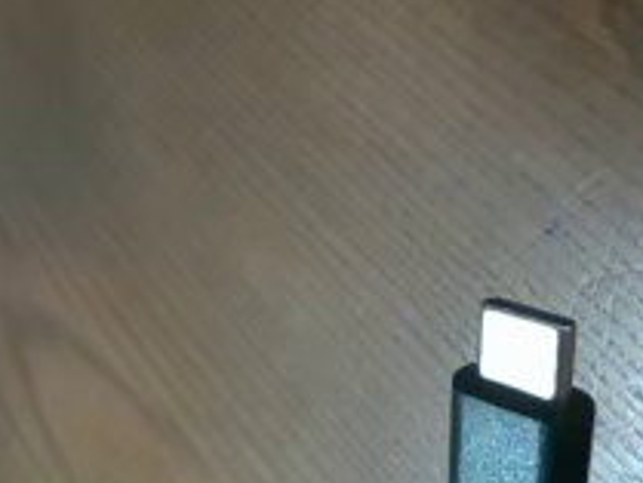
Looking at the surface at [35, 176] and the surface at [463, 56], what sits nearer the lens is the surface at [463, 56].
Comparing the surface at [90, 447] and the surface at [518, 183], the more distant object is the surface at [90, 447].
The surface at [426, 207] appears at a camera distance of 0.23 m.
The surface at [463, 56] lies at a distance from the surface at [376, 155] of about 0.03 m.
